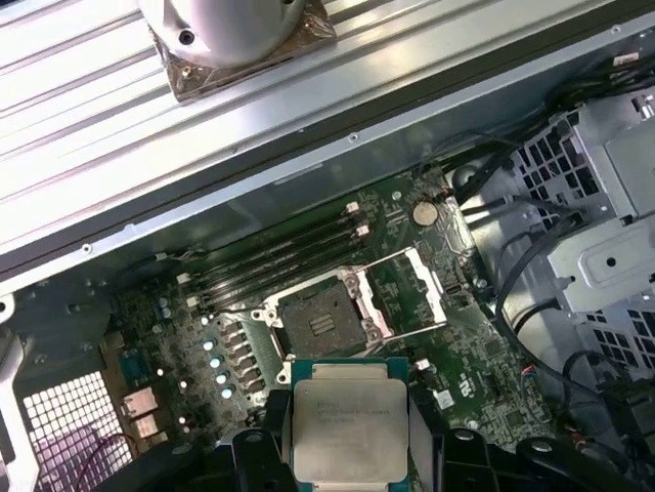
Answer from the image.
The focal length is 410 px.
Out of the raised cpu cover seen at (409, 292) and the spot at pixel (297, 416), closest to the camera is the spot at pixel (297, 416).
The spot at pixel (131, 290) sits 34cm from the camera.
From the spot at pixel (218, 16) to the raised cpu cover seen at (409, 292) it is 27cm.
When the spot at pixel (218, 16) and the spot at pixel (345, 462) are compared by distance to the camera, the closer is the spot at pixel (345, 462).
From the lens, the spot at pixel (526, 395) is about 33cm away.
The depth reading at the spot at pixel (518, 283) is 35cm.
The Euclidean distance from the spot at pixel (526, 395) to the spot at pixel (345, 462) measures 24cm.
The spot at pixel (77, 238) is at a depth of 19cm.
